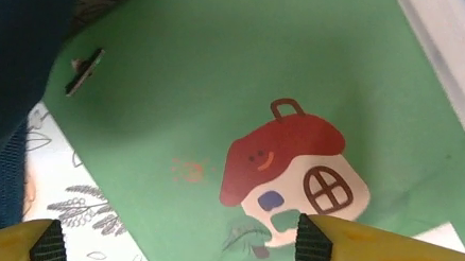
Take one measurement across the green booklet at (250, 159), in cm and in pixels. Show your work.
Real span: about 9.0 cm
Edge pixels: (126, 227), (429, 62)
Span in the image = sqrt((429 - 126)^2 + (227 - 62)^2) = 345 px
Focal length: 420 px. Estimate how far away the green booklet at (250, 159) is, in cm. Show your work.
Distance = focal length * real span / span in the image = 420 * 9.0 / 345 = 11.0 cm
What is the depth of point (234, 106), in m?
0.106
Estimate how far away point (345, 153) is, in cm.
10.4
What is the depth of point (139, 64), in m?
0.109
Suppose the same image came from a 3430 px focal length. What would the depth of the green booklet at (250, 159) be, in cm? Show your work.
Distance = focal length * real span / span in the image = 3430 * 9.0 / 345 = 89.5 cm
